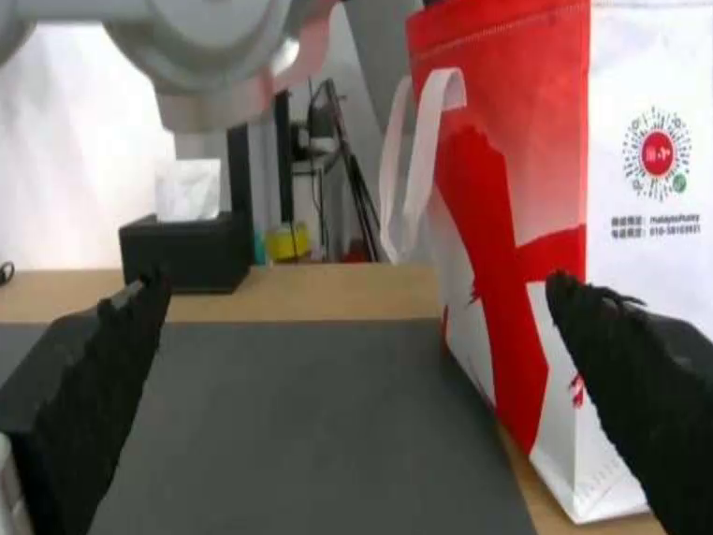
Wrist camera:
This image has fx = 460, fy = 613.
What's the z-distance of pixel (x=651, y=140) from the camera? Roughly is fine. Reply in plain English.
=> It's roughly 0.31 m from the lens.
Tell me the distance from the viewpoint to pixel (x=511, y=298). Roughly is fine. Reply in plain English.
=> The camera is 0.35 m from pixel (x=511, y=298).
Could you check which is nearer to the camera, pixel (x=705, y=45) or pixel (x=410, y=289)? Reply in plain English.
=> The nearer one is pixel (x=705, y=45).
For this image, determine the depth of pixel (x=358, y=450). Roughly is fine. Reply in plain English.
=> I'd estimate 0.41 m.
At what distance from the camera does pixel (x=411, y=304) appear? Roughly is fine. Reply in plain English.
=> 0.71 m or so.
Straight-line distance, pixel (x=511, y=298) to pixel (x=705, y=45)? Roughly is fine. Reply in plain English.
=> I'd say 0.17 m.
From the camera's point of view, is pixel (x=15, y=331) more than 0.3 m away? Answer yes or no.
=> Yes.
